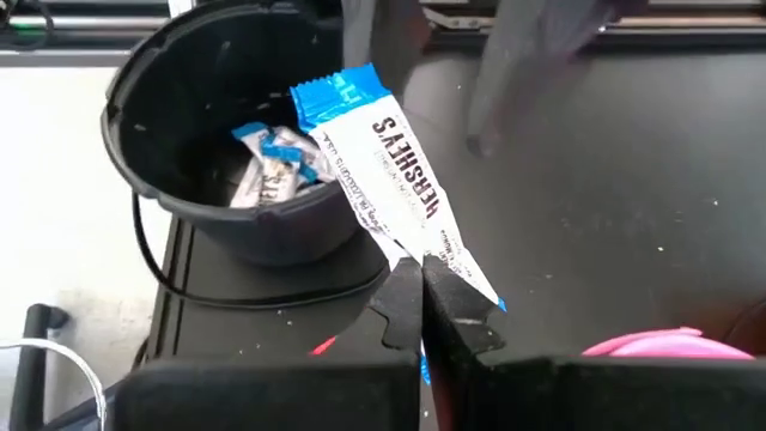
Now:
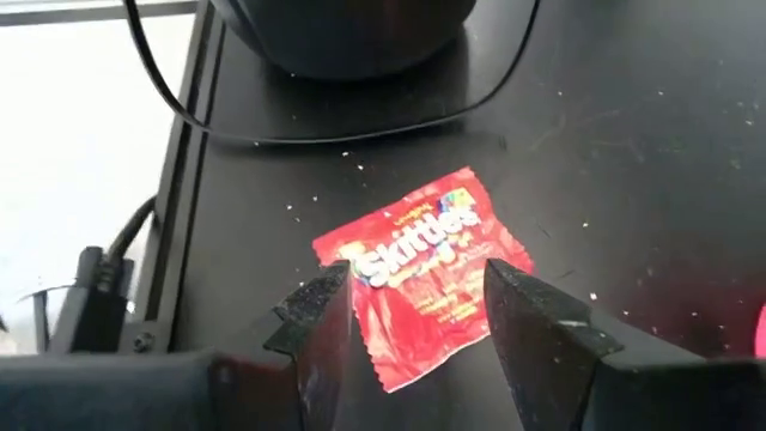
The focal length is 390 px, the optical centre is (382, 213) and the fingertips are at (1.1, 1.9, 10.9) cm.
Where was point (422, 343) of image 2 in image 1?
out of view
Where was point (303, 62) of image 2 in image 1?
[252, 259]
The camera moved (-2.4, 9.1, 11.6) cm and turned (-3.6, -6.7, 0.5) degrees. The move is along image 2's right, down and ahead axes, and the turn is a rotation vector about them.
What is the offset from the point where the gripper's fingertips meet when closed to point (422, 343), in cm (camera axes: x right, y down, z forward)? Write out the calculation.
Match in image 1: out of view, so can't triangulate
Depth by eye ≈ 16.0 cm
Right of the camera = (x - centre x) × depth / focal length = (422 - 382) × 16.0 / 390 = 1.6 cm
Down from the camera = (y - centre y) × depth / focal length = (343 - 213) × 16.0 / 390 = 5.3 cm
Offset = (right, down, depth) - fingertips = (1.6, 5.3, 16.0) - (1.1, 1.9, 10.9) = (0.5, 3.4, 5.1) cm
If I closed now, would that point be between the fingertips? no
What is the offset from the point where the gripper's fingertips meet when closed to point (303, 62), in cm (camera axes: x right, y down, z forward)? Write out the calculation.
Match in image 1: (252, 259)
Lens distortion: small
Without the rotation = (252, 259) rotated by (3.6, 6.7, -0.5) degrees = (302, 234)
Disparity in y = 234 - 62 = 172 px
Pixels from centre = 234 - 213 = 21 px
Depth = (focal length × move down - pixels from centre × move ahead) / disparity = (390 × 9.1 - 21 × 11.6) / 172 = (3549 - 243.6) / 172 = 3305.4 / 172 = 19.2 cm
Right of the camera = (x - centre x) × depth / focal length = (303 - 382) × 19.2 / 390 = -3.9 cm
Down from the camera = (y - centre y) × depth / focal length = (62 - 213) × 19.2 / 390 = -7.4 cm
Offset = (right, down, depth) - fingertips = (-3.9, -7.4, 19.2) - (1.1, 1.9, 10.9) = (-5.0, -9.3, 8.3) cm
If I closed now, would that point be between the fingertips? no
